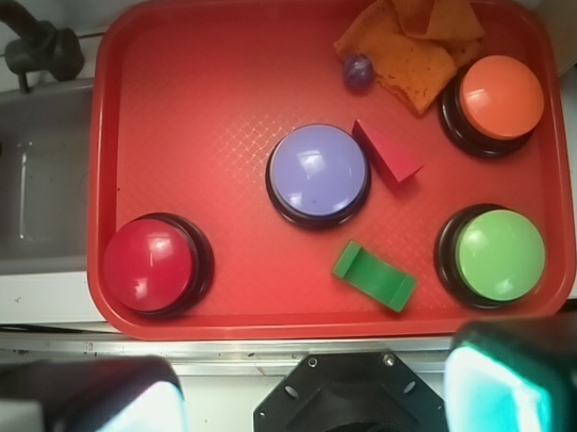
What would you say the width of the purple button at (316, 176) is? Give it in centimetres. Close to 8.1 cm.
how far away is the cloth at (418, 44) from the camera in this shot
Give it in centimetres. That's 28.9 cm.
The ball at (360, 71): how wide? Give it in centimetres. About 2.6 cm.
